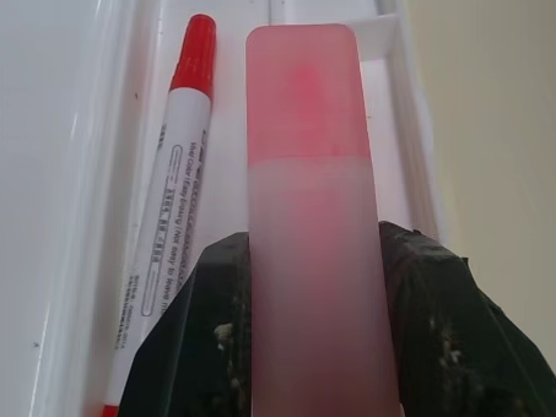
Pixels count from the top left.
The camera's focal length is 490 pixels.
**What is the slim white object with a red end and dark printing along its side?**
It is a marker pen.

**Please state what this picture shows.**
The picture shows a dark gripper holding a pink and whitish translucent object above a white tray that contains a red-capped marker.

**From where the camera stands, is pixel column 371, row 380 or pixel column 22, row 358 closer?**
pixel column 371, row 380

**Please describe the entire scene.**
Two dark gripper fingers hold an elongated object with a pink upper part and a paler, translucent lower part. Beneath it is a white tray with raised edges, in which a white marker with a red cap lies to the left. A plain, pale yellowish surface is visible on the right.

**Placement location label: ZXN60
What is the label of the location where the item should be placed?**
The placement location label is ZXN60.

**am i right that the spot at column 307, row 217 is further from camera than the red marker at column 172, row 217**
no

